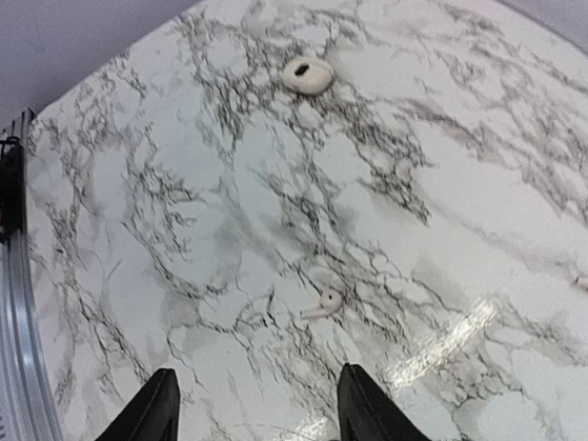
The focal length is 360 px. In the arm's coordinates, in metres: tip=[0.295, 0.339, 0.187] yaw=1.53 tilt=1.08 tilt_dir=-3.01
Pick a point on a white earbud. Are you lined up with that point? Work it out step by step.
White earbud: at (331, 299)
Where the gripper would land, going straight down: (327, 403)
Error right in the picture: about 0.010 m
Error up in the picture: about 0.073 m
Picture right, in the arm's axes = (cos(yaw), sin(yaw)) = (cos(1.53), sin(1.53)) = (0.041, 0.999)
Picture up, in the arm's axes = (-sin(yaw), cos(yaw)) = (-0.999, 0.041)
Move = error right * picture right + error up * picture up = 0.010 * (0.041, 0.999) + 0.073 * (-0.999, 0.041) = (-0.073, 0.013) m
Target = tip + move = (0.295, 0.339) + (-0.073, 0.013) = (0.222, 0.352) m
Distance to move = sqrt((-0.073)^2 + 0.013^2) = 0.074 m
Lined up (within 0.02 m)? 0.074 >= 0.02, so no
